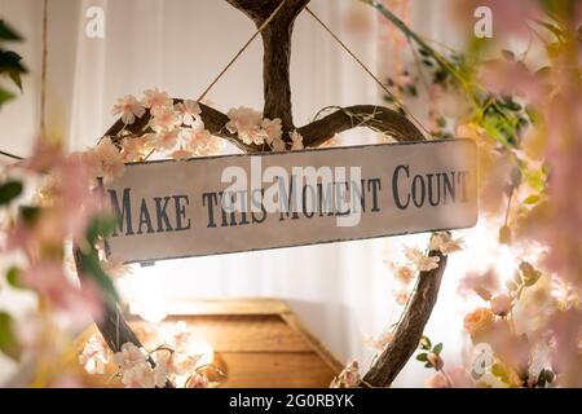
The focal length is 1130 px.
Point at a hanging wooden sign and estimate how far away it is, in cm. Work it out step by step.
Pixel: (291, 199)
Edges: (118, 215), (475, 181)
Size in pixels = √((475 - 118)² + (215 - 181)²) = 359 px
True size ≈ 40.0 cm
Depth = focal length · true size / size in pixels = 1130 · 40.0 / 359 = 125.9 cm
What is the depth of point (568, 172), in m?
1.184
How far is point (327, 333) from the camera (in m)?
1.797
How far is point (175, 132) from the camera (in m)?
1.238
